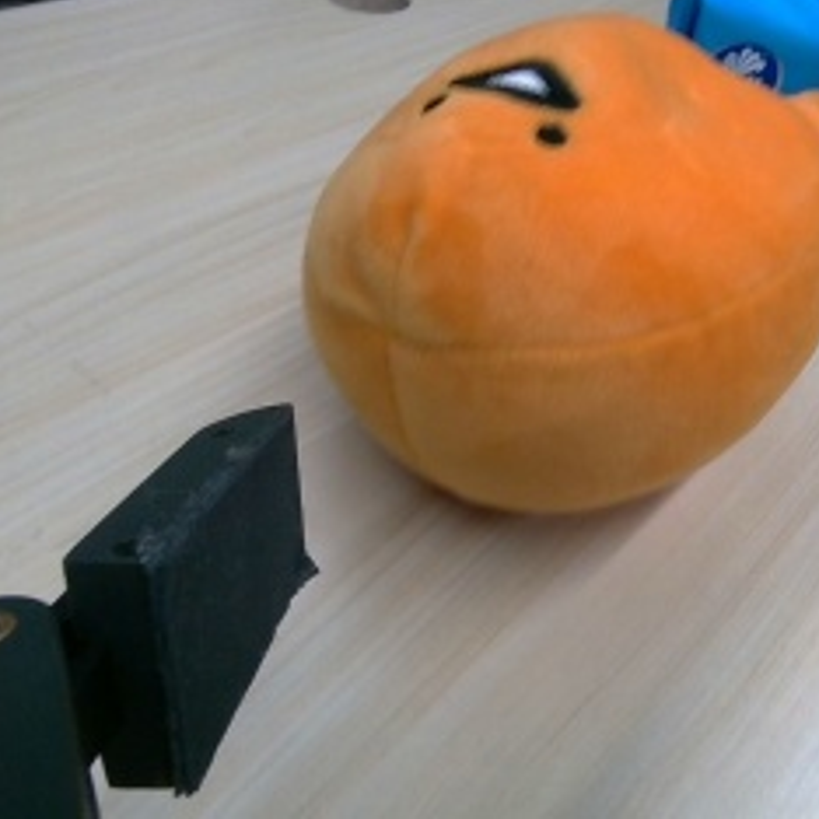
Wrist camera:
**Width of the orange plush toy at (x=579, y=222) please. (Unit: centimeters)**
About 10.6 cm

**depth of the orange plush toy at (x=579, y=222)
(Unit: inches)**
About 5.3 in

